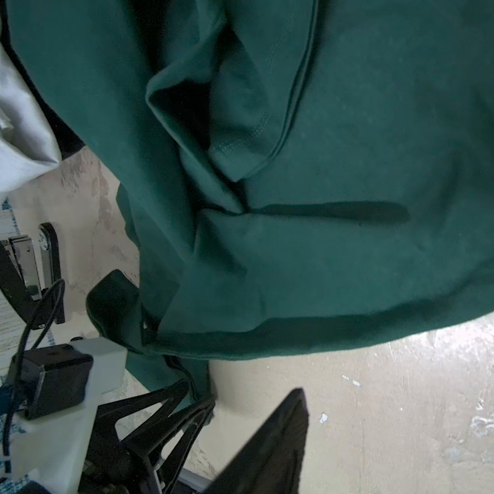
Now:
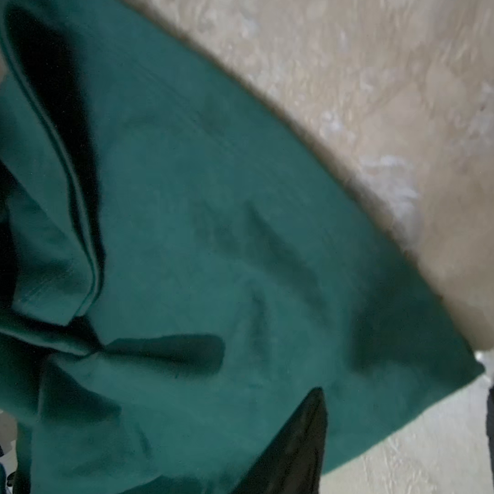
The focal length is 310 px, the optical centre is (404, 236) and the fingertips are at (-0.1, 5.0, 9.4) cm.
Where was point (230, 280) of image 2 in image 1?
[431, 152]
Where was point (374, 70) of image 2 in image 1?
out of view
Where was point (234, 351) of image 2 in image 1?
[414, 214]
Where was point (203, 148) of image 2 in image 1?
[452, 37]
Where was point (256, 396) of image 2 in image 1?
[414, 258]
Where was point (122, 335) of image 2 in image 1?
[278, 201]
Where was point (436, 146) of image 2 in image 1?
out of view
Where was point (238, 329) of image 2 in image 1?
[426, 195]
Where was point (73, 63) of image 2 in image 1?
out of view
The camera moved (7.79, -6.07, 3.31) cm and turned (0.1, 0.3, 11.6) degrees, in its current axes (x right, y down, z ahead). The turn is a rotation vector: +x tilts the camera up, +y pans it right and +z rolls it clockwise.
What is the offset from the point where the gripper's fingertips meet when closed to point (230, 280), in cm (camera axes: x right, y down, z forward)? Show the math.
In image 1: (431, 152)
Lens distortion: small
With the camera's turn undone = (431, 152) rotated by (-0.1, -0.3, -11.6) degrees = (412, 149)
Parallax in x = 412 − 230 = 182 px
Pixels from centre = 412 − 404 = 8 px
Depth = (focal length × move right − pixels from centre × move ahead) / parallax = (310 × 7.79 − 8 × 3.31) / 182 = (2414.9 − 26.48) / 182 = 2388.42 / 182 = 13.1 cm
Right of the camera = (x − centre x) × depth / focal length = (230 − 404) × 13.1 / 310 = -7.4 cm
Down from the camera = (y − centre y) × depth / focal length = (280 − 236) × 13.1 / 310 = 1.9 cm
Offset = (right, down, depth) − fingertips = (-7.4, 1.9, 13.1) − (-0.1, 5.0, 9.4) = (-7.3, -3.1, 3.7) cm
Would the fingertips close on that exact spot? no
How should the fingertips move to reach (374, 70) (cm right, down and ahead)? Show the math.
In image 1: out of view, so can't triangulate
Depth by eye ≈ 8.8 cm
Right of the camera ≈ -0.9 cm
Down from the camera ≈ -4.4 cm
Offset = (right, down, depth) − fingertips = (-0.9, -4.4, 8.8) − (-0.1, 5.0, 9.4) = (-0.8, -9.4, -0.6) cm
Would the fingertips close on that exact spot? no
